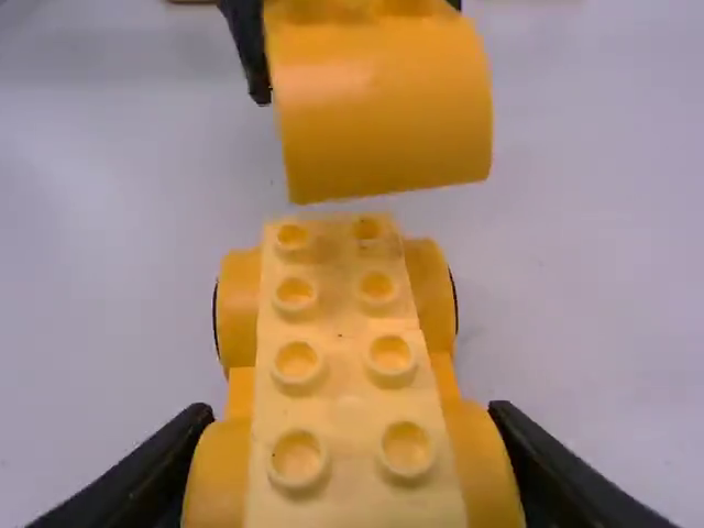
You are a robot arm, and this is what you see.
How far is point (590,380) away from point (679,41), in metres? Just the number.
0.294
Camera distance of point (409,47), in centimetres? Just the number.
6.4
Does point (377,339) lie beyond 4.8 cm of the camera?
Yes.
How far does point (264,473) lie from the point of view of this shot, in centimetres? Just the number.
6.2
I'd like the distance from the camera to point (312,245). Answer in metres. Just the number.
0.095
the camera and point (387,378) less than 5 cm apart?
No.
